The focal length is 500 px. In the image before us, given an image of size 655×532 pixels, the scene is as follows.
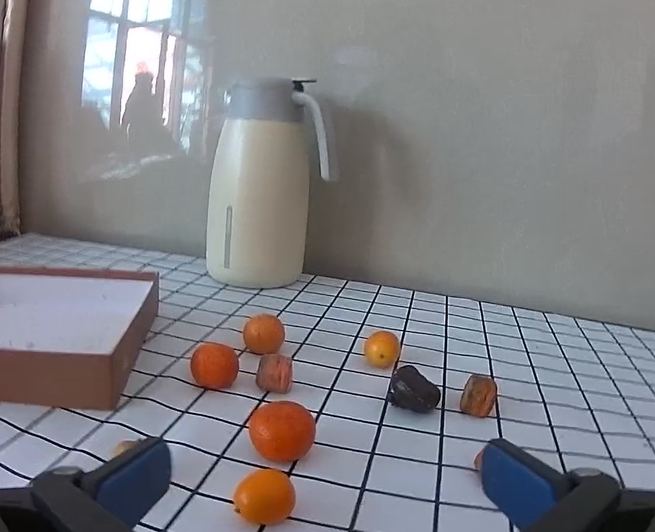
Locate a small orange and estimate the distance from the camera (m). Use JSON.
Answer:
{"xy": [264, 497], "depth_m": 0.245}

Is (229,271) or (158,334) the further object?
(229,271)

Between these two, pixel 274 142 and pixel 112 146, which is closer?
pixel 274 142

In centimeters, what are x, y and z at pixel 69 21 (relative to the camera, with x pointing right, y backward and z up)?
(-48.0, -78.1, 47.6)

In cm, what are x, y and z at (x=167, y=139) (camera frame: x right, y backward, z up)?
(-26.1, -78.6, 21.3)

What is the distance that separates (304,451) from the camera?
30.3 centimetres

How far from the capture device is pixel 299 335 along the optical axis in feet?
1.704

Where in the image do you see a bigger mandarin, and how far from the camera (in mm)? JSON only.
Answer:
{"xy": [283, 431], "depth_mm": 298}

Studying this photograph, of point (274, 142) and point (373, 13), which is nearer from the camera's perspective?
point (274, 142)

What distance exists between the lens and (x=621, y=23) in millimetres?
588

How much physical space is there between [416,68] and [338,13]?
14.4cm

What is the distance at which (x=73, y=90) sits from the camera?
808 mm

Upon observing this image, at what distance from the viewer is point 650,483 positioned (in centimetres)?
29.3

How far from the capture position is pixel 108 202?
83.6 centimetres

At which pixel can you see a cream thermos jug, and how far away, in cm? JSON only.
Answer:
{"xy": [258, 198], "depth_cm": 62.1}

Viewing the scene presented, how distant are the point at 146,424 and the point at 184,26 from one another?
66.0cm

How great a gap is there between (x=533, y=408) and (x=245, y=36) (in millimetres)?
655

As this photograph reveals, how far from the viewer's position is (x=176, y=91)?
2.512 ft

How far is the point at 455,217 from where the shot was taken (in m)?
0.709

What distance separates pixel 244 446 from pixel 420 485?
121 millimetres
